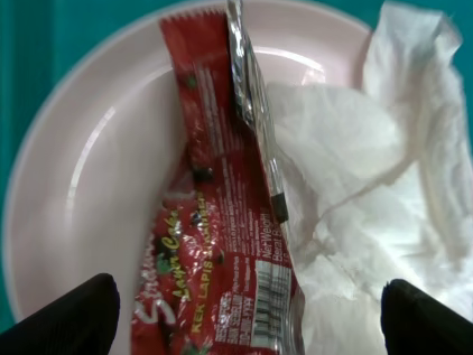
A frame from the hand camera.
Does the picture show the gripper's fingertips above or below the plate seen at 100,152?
below
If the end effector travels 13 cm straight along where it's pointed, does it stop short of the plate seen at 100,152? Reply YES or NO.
NO
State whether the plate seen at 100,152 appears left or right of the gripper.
left
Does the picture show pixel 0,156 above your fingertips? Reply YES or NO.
YES
